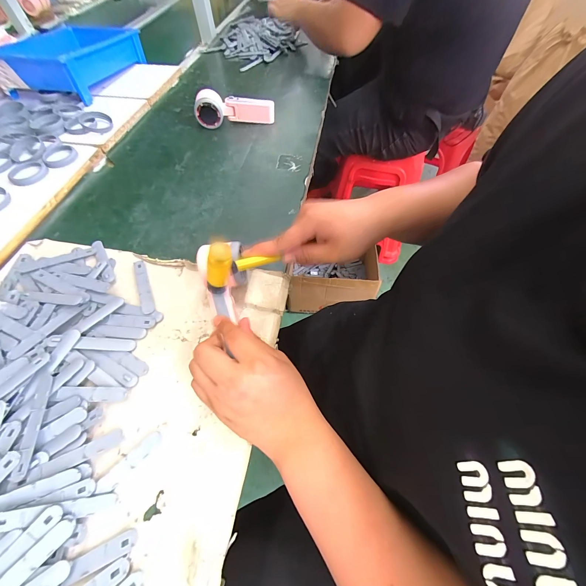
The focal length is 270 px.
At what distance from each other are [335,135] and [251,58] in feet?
1.061

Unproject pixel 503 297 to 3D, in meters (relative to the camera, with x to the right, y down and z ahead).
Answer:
(0.157, 0.004, 0.199)

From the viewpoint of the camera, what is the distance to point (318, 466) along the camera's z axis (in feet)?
0.765

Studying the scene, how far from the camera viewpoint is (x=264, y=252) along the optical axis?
30.9cm

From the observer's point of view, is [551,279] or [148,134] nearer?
[551,279]

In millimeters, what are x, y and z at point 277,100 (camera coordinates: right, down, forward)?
(-37, -457, 634)

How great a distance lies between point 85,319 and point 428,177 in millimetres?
1943

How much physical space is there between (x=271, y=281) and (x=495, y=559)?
1.029 ft

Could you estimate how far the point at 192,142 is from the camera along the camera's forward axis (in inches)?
21.84

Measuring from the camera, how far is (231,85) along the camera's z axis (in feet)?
2.322

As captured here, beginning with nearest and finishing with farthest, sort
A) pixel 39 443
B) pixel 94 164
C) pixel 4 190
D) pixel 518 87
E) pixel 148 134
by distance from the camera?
pixel 39 443, pixel 4 190, pixel 94 164, pixel 148 134, pixel 518 87

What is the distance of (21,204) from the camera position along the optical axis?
1.460 feet

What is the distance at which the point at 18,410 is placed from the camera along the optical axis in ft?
0.895

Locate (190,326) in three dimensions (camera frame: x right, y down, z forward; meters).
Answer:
(-0.131, 0.042, 0.341)

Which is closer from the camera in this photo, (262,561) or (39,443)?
(39,443)

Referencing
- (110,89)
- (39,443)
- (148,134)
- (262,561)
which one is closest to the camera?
(39,443)

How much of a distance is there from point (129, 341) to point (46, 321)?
0.105 metres

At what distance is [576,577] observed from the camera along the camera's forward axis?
0.414ft

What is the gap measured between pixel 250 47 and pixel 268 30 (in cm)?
12.6

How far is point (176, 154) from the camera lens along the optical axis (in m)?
0.534

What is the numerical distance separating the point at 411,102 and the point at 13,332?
98.7 cm

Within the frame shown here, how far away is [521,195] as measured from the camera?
21.0 cm

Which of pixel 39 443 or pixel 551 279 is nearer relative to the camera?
pixel 551 279
